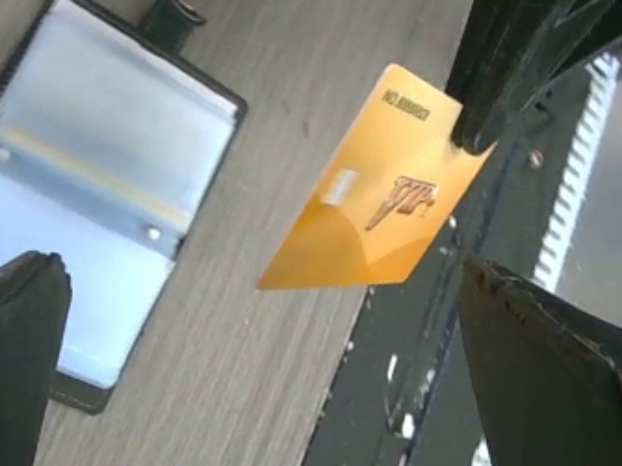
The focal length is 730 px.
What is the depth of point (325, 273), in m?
0.168
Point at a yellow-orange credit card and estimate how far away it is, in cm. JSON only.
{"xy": [396, 179], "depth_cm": 16.9}
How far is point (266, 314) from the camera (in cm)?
35.4
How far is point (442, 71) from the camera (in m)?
0.419
